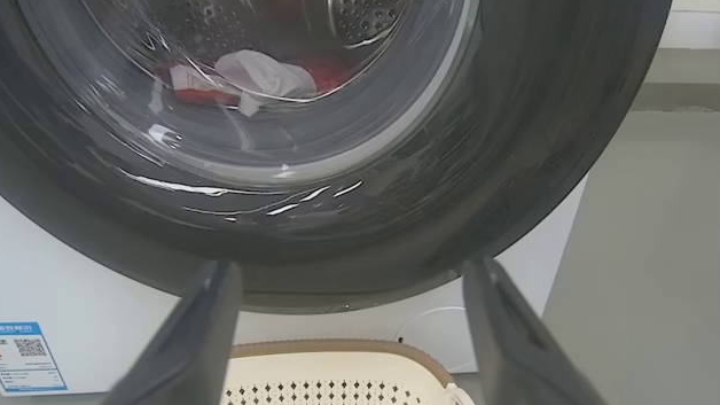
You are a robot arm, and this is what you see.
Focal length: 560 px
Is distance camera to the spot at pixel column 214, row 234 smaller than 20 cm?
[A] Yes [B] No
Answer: [B] No
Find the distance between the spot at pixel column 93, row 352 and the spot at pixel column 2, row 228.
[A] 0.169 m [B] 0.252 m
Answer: [A] 0.169 m
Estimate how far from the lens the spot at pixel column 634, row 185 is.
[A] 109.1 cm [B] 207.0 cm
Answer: [A] 109.1 cm
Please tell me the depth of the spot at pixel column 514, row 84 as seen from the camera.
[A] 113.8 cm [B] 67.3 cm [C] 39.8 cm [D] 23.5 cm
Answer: [C] 39.8 cm
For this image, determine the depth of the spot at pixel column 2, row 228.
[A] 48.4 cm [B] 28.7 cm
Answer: [A] 48.4 cm
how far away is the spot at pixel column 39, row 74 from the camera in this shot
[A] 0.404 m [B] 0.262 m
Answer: [A] 0.404 m
